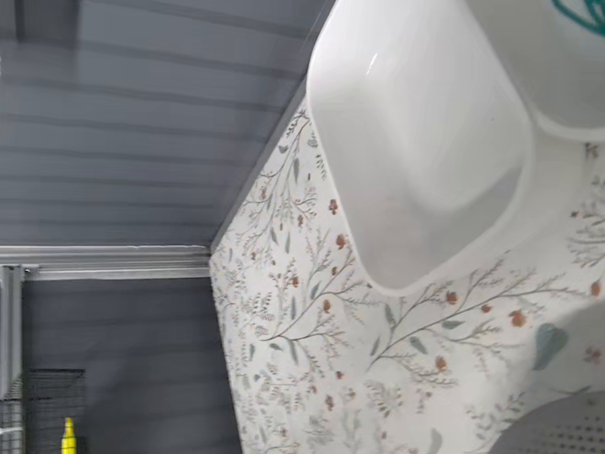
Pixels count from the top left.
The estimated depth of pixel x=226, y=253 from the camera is 80.3cm.
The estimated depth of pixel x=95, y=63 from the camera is 50.9cm.
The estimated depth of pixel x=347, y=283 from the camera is 51.0cm.
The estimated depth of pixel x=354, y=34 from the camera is 45.0cm.
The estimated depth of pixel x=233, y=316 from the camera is 77.7cm.
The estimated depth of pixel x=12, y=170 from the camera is 59.3cm.
